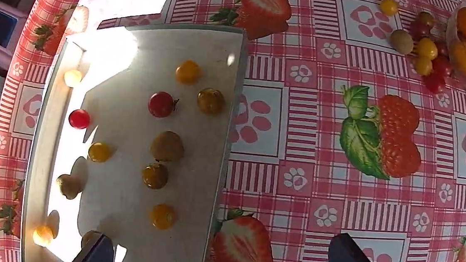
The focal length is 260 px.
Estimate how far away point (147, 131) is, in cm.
23.1
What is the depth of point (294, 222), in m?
0.201
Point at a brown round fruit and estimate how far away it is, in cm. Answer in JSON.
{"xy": [167, 148], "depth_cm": 20.4}
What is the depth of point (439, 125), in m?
0.180
